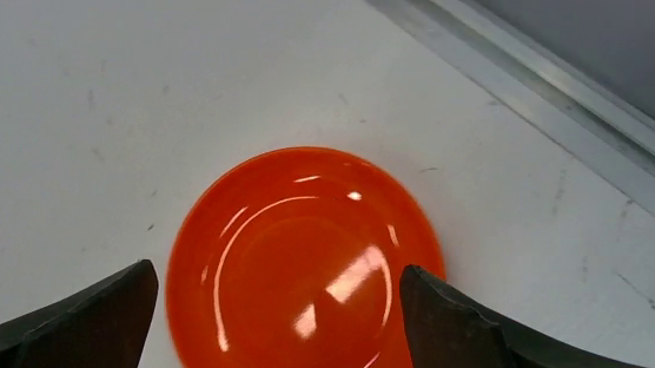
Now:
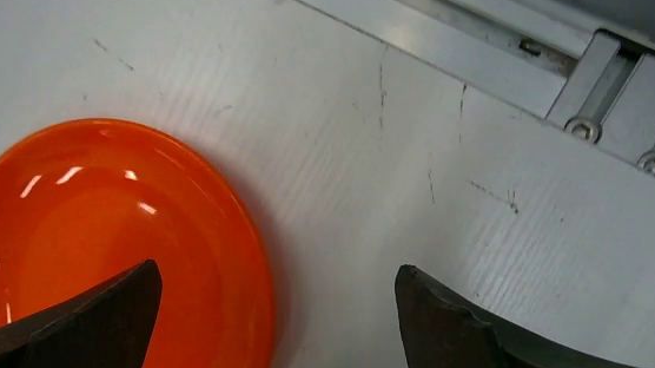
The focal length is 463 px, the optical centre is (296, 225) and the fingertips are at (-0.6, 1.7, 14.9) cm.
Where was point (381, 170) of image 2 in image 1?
[546, 246]
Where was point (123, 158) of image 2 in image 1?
[352, 187]
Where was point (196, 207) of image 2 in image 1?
[400, 239]
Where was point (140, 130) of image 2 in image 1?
[371, 168]
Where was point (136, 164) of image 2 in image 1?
[360, 194]
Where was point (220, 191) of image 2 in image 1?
[423, 230]
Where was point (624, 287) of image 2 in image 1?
out of view
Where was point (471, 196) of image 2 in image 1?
[617, 286]
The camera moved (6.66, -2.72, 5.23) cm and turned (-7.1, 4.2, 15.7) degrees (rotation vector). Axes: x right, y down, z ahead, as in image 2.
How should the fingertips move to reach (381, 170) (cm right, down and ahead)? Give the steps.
In image 1: (546, 246)
Lens distortion: small
With the camera's turn undone = (546, 246) rotated by (7.1, -4.2, -15.7) degrees = (495, 127)
Disparity in x = 495 - 381 = 114 px
Pixels from centre = 495 - 296 = 199 px
Depth = (focal length * move right - pixels from centre * move ahead) / disparity = (463 * 6.66 - 199 * 5.23) / 114 = (3083.58 - 1040.77) / 114 = 2042.81 / 114 = 17.9 cm
Right of the camera = (x - centre x) * depth / focal length = (381 - 296) * 17.9 / 463 = 3.3 cm
Down from the camera = (y - centre y) * depth / focal length = (170 - 225) * 17.9 / 463 = -2.1 cm
From the fingertips = (right, down, depth) - fingertips = (3.3, -2.1, 17.9) - (-0.6, 1.7, 14.9) = (3.9, -3.8, 3.0) cm
Between the fingers? no
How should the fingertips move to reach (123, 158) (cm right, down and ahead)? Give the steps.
In image 1: (352, 187)
Lens distortion: small
With the camera's turn undone = (352, 187) rotated by (7.1, -4.2, -15.7) degrees = (299, 120)
Disparity in x = 299 - 123 = 176 px
Pixels from centre = 299 - 296 = 3 px
Depth = (focal length * move right - pixels from centre * move ahead) / disparity = (463 * 6.66 - 3 * 5.23) / 176 = (3083.58 - 15.69) / 176 = 3067.89 / 176 = 17.4 cm
Right of the camera = (x - centre x) * depth / focal length = (123 - 296) * 17.4 / 463 = -6.5 cm
Down from the camera = (y - centre y) * depth / focal length = (158 - 225) * 17.4 / 463 = -2.5 cm
From the fingertips = (right, down, depth) - fingertips = (-6.5, -2.5, 17.4) - (-0.6, 1.7, 14.9) = (-5.9, -4.2, 2.5) cm
Between the fingers? no
